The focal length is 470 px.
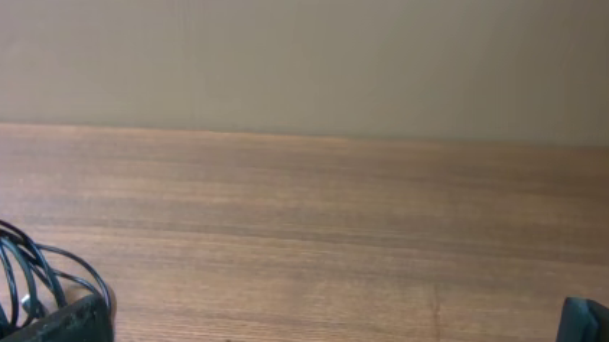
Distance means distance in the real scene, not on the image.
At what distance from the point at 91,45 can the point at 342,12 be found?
0.329 meters

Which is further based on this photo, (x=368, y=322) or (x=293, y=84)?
(x=293, y=84)

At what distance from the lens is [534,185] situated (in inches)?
20.22

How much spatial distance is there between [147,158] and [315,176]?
0.680 ft

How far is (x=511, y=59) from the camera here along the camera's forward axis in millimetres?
565

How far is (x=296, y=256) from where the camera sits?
16.29 inches

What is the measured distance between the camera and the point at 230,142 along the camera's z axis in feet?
2.043

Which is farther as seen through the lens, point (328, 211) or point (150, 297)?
point (328, 211)

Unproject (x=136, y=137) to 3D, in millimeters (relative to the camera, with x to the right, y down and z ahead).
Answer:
(-219, -44, 634)

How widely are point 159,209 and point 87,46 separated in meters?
0.283

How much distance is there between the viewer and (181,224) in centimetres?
45.7

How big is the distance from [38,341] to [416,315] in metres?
0.309

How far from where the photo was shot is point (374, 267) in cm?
39.7

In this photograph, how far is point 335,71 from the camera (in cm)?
60.0

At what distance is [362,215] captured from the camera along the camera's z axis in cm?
46.6

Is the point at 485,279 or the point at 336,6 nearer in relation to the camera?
the point at 485,279

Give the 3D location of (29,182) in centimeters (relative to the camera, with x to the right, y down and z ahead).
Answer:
(-29.7, 1.2, 53.2)

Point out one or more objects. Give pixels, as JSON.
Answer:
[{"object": "cables", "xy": [3, 287]}]
